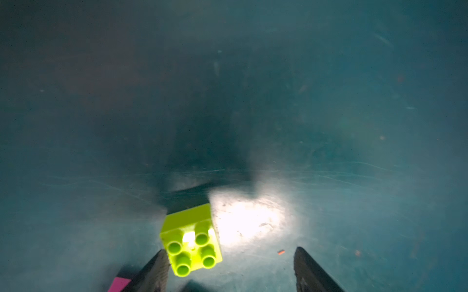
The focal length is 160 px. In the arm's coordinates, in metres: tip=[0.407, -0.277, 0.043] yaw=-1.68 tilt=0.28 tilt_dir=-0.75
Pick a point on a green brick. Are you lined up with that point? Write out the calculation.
Green brick: at (190, 239)
Going straight down, the gripper lands at: (226, 215)
Error right in the image: about -0.024 m
Error up in the image: about -0.004 m
Image right, in the arm's axes = (cos(yaw), sin(yaw)) = (cos(-1.68), sin(-1.68)) = (-0.109, -0.994)
Image up, in the arm's axes = (-sin(yaw), cos(yaw)) = (0.994, -0.109)
Move = error right * image right + error up * image up = -0.024 * (-0.109, -0.994) + (-0.004) * (0.994, -0.109) = (-0.001, 0.024) m
New position = tip + move = (0.407, -0.277) + (-0.001, 0.024) = (0.406, -0.253) m
Length of the move = sqrt((-0.001)^2 + 0.024^2) = 0.024 m
Lined up (within 0.02 m)? 0.024 >= 0.02, so no
